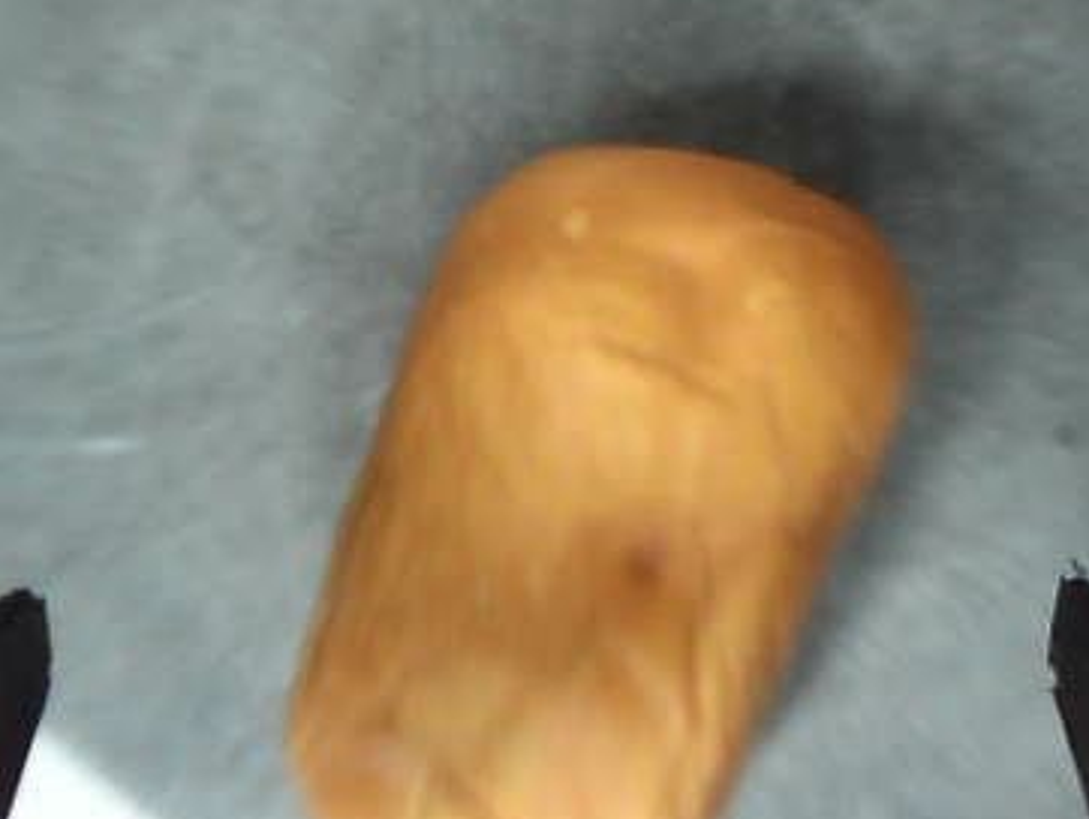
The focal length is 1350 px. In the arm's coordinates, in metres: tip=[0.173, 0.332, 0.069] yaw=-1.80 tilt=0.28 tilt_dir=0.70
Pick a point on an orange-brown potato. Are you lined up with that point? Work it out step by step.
Orange-brown potato: pixel (600, 537)
Spot straight below the gripper: (558, 632)
Error right in the image ≈ 0.005 m
Error up in the image ≈ 0.011 m
Image right, in the arm's axes = (cos(yaw), sin(yaw)) = (cos(-1.80), sin(-1.80)) = (-0.227, -0.974)
Image up, in the arm's axes = (-sin(yaw), cos(yaw)) = (0.974, -0.227)
Move = error right × image right + error up × image up = 0.005 × (-0.227, -0.974) + 0.011 × (0.974, -0.227) = (0.010, -0.007) m
New position = tip + move = (0.173, 0.332) + (0.010, -0.007) = (0.183, 0.325) m
Distance to move = √(0.010² + (-0.007)²) = 0.012 m
Lined up (within 0.02 m)? 0.012 < 0.02, so yes
